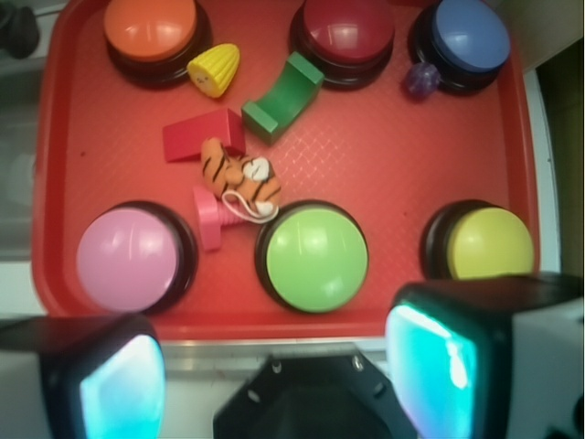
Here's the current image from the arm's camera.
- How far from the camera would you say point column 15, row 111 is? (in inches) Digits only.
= 9.6
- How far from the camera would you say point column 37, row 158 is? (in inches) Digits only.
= 8.7
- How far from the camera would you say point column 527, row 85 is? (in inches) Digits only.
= 10.9
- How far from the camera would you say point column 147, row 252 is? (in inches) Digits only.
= 8.0
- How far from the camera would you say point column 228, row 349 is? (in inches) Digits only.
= 9.0
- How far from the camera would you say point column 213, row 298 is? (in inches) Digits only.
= 9.3
